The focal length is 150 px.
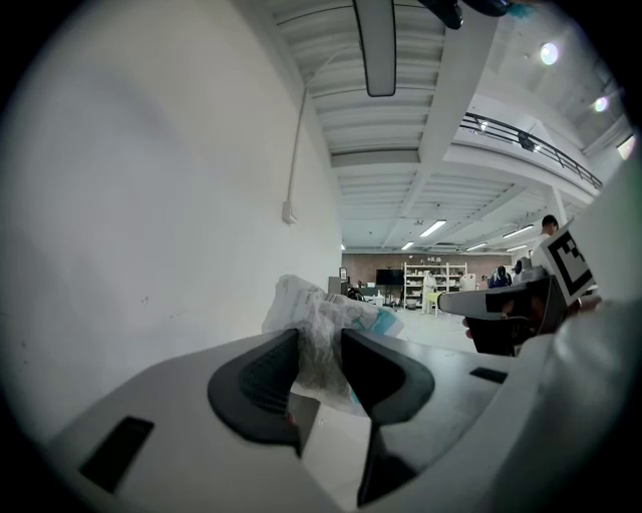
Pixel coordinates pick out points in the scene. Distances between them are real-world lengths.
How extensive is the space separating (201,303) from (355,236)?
4.140 meters

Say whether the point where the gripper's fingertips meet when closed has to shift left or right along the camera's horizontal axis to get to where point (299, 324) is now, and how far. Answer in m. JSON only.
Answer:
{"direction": "left", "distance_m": 0.021}

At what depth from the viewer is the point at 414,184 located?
193.7cm

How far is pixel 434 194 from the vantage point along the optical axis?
2.174m

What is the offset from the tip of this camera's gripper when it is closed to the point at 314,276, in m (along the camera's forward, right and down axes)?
(1.009, -0.038, 0.083)

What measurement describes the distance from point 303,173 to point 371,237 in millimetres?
3661

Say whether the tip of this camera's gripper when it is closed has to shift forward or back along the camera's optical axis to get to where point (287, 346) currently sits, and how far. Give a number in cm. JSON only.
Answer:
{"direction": "back", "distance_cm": 2.5}

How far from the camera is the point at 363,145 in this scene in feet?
5.055

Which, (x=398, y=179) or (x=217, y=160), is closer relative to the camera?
(x=217, y=160)

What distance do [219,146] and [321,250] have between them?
1.048 metres

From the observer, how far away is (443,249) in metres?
4.013

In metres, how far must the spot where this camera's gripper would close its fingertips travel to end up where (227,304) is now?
0.388

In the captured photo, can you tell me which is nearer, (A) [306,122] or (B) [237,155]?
(B) [237,155]

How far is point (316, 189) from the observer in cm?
113.3

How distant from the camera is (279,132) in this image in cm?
58.7

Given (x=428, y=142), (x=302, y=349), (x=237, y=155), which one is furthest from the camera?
(x=428, y=142)

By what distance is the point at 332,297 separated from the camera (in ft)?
0.372

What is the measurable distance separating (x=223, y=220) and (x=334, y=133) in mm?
1688

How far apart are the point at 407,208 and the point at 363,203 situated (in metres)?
0.860

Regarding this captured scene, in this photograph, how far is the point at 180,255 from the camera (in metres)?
0.258

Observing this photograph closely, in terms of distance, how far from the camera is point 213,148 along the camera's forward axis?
30.1 cm

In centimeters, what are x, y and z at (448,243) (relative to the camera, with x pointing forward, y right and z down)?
(398.1, 415.6, -43.8)

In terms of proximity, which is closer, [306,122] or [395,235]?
[306,122]

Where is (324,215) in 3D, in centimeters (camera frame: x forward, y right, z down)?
(137.7, 5.6, -38.7)

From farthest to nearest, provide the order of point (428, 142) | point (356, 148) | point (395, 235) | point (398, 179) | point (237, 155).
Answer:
point (395, 235)
point (398, 179)
point (356, 148)
point (428, 142)
point (237, 155)

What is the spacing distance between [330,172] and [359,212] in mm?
1690

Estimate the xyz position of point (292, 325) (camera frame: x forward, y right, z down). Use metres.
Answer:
(0.102, -0.018, 0.048)
